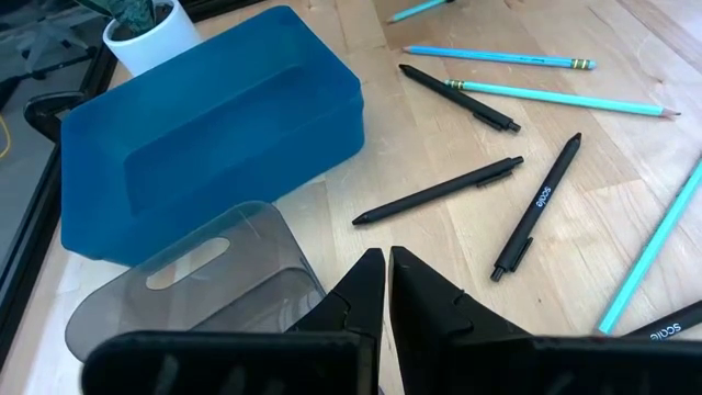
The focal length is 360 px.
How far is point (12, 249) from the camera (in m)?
0.338
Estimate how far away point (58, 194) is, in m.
0.387
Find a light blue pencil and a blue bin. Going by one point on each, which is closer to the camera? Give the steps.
Light blue pencil: pixel (676, 209), depth ≈ 23.7 cm
Blue bin: pixel (205, 137), depth ≈ 38.6 cm
Depths: 23.7 < 38.6
Answer: light blue pencil
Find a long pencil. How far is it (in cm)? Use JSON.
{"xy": [434, 51], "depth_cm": 38.0}
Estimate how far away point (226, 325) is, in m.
0.266
